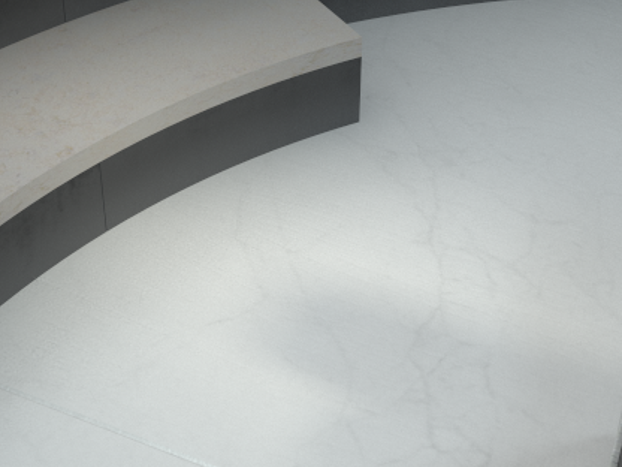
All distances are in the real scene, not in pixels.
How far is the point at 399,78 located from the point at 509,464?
998 millimetres

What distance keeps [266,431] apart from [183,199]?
556mm

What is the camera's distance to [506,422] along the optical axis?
70.9 inches

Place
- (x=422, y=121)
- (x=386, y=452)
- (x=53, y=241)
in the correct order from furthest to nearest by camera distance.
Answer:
(x=422, y=121) → (x=53, y=241) → (x=386, y=452)

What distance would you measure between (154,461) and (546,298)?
0.66 meters

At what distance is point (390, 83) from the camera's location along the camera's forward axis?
99.2 inches

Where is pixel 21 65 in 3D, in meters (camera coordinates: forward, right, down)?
(2.22, -0.49, -0.28)

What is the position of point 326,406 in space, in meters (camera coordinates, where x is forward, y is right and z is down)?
(1.82, 0.02, 0.24)

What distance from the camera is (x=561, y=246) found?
2.11m

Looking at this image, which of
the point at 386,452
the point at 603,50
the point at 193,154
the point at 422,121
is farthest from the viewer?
the point at 603,50

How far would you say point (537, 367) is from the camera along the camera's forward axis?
189 cm

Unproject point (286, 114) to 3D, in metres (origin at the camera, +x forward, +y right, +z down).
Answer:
(2.30, -0.04, -0.21)

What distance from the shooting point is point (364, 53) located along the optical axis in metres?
2.61

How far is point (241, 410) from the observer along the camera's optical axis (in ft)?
5.95

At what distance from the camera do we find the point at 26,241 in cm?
198

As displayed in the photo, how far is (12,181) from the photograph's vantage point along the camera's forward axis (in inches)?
76.5

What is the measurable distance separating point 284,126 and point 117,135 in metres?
0.36

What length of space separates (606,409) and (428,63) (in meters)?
0.96

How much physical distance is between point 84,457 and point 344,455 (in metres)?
0.34

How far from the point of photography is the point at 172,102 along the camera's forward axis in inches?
83.6

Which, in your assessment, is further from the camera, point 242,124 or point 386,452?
point 242,124

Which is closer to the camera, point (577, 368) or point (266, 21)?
point (577, 368)

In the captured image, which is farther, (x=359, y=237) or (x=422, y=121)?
(x=422, y=121)
